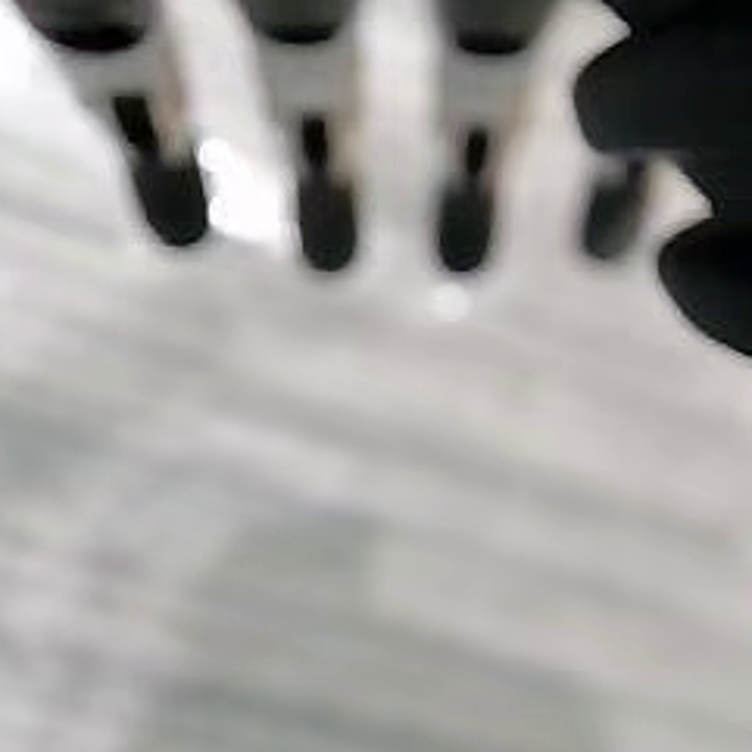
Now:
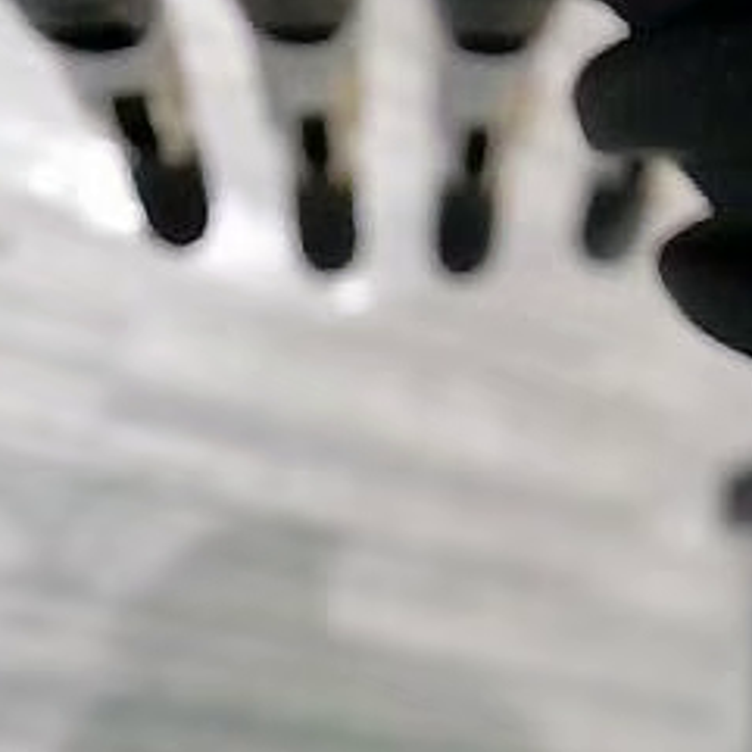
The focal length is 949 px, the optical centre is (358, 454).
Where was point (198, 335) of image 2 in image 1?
[298, 331]
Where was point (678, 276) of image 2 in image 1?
on the gripper
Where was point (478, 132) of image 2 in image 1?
on the gripper
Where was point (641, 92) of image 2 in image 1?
on the gripper
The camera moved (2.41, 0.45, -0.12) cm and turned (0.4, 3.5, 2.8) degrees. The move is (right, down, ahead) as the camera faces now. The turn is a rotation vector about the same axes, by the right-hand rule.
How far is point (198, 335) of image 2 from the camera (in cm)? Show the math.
In image 1: (298, 331)
Lens distortion: small
Without the rotation = (298, 331) rotated by (-0.4, -3.5, -2.8) degrees = (234, 342)
Parallax in x = 234 − 198 = 36 px
Pixels from centre = 234 − 358 = -124 px
Depth = (focal length × move right − pixels from centre × move ahead) ÷ parallax = (949 × 2.41 − (-124) × (-0.12)) ÷ 36 = (2287.09 − 14.88) ÷ 36 = 2272.21 ÷ 36 = 63.1 cm
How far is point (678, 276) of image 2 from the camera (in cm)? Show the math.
In image 1: it moves with the camera, so can't triangulate
Depth ≈ 8.1 cm
